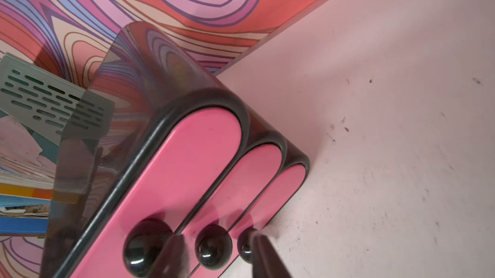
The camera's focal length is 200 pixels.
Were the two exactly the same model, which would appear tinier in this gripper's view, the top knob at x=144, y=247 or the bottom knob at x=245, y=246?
The bottom knob
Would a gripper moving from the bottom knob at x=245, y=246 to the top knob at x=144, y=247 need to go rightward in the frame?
No
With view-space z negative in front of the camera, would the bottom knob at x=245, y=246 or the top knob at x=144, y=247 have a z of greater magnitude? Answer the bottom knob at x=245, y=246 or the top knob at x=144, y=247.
The bottom knob
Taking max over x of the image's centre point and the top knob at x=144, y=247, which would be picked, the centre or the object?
The centre
